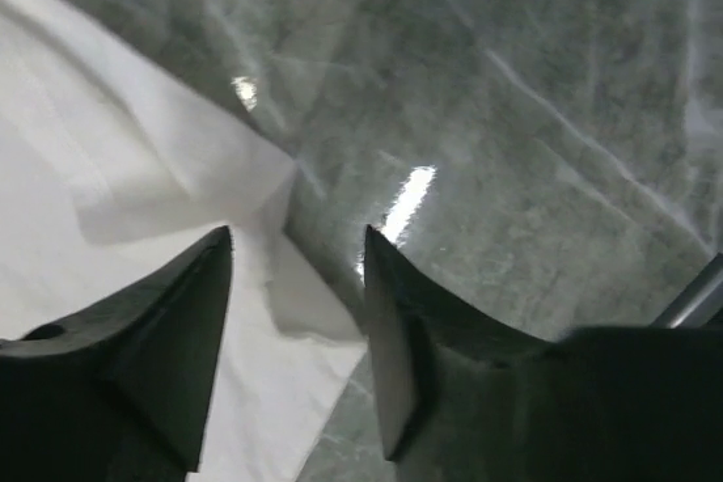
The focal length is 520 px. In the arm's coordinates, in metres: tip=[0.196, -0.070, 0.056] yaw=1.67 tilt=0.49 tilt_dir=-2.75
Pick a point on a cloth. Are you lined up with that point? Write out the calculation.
Cloth: pixel (58, 165)
Where the gripper would land: (322, 176)
Error right in the picture ≈ -0.106 m
Error up in the picture ≈ 0.001 m
Picture right, in the arm's axes = (cos(yaw), sin(yaw)) = (cos(1.67), sin(1.67)) = (-0.099, 0.995)
Picture up, in the arm's axes = (-sin(yaw), cos(yaw)) = (-0.995, -0.099)
Move = error right × picture right + error up × picture up = -0.106 × (-0.099, 0.995) + 0.001 × (-0.995, -0.099) = (0.009, -0.106) m
Target = tip + move = (0.196, -0.070) + (0.009, -0.106) = (0.205, -0.176) m
Length of the move = √(0.009² + (-0.106)²) = 0.106 m
Lined up (within 0.02 m)? 0.106 ≥ 0.02, so no
